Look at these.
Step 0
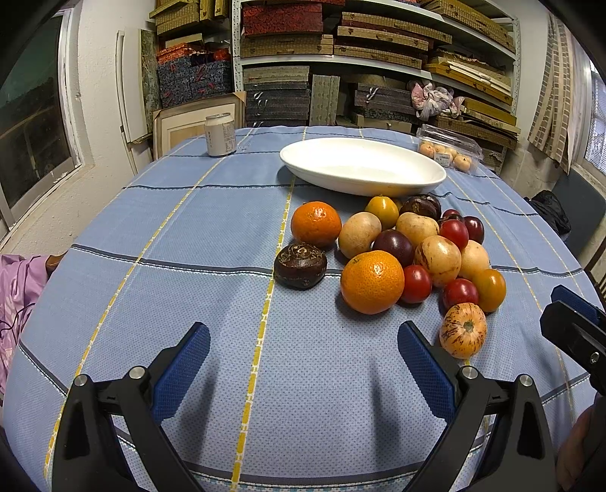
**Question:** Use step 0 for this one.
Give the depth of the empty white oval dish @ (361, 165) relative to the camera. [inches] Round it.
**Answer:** roughly 15 inches

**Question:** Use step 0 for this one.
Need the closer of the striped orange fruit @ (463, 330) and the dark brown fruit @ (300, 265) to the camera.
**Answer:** the striped orange fruit

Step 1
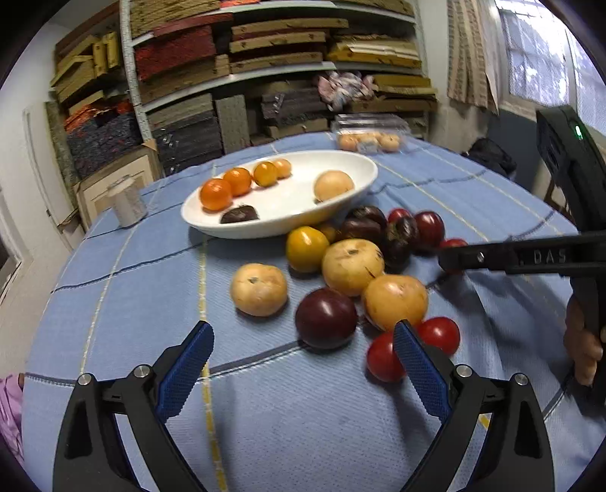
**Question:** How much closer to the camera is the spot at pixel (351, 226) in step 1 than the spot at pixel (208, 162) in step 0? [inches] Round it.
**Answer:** 9 inches

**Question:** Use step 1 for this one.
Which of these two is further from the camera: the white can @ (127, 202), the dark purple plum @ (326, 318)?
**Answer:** the white can

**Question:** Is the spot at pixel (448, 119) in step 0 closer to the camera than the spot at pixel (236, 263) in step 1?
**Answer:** no

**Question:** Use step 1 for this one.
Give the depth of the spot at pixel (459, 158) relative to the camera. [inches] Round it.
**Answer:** roughly 16 inches

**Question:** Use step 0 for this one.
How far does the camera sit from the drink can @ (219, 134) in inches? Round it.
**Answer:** roughly 16 inches

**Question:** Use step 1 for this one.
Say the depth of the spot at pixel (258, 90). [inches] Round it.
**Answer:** roughly 43 inches

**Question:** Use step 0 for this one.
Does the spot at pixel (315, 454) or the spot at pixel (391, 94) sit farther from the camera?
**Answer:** the spot at pixel (391, 94)

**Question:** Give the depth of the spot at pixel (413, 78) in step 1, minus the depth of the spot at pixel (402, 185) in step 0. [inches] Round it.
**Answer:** 34 inches

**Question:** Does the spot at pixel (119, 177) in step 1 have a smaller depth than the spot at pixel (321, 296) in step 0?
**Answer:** no

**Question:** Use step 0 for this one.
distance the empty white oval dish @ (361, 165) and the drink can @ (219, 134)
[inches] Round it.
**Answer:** roughly 11 inches

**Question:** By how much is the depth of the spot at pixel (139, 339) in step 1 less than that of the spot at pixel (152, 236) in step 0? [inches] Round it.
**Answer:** 3 inches

